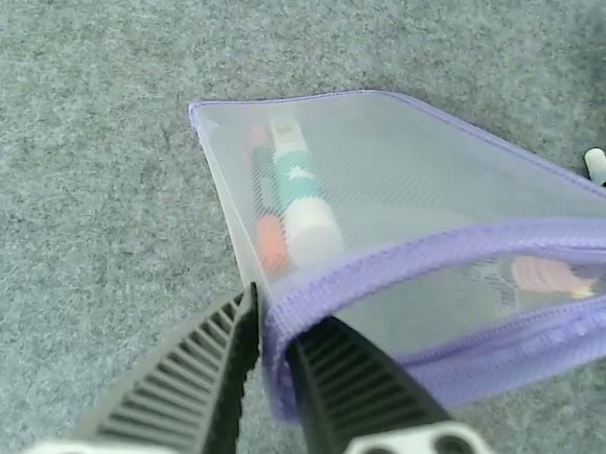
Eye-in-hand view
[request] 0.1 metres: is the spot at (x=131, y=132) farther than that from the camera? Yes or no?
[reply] Yes
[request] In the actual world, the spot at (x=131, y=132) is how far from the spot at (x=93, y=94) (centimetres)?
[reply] That's roughly 3.3 centimetres.
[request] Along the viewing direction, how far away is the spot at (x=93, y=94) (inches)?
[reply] 11.2 inches.
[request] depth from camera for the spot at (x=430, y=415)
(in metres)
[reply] 0.084 metres, roughly.
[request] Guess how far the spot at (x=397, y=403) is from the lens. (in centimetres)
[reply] I'd estimate 8.7 centimetres.
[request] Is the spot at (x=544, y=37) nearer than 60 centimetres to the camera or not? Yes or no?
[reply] Yes
